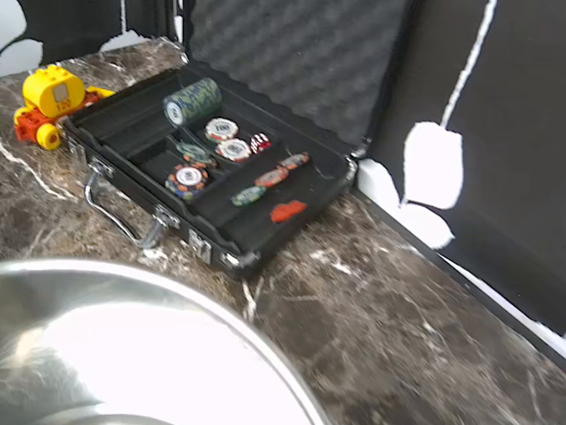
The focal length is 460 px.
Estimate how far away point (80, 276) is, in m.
0.230
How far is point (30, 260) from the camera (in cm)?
22.4
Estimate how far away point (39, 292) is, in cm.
23.6
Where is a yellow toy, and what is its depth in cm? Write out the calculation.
Position in the image: (56, 94)
Edge pixels: (41, 146), (75, 75)
Apparent span = √((75 − 41)² + (146 − 75)²) = 79 px
Actual span ≈ 8.9 cm
Depth = focal length × actual span ÷ apparent span = 460 × 8.9 ÷ 79 = 51.8 cm
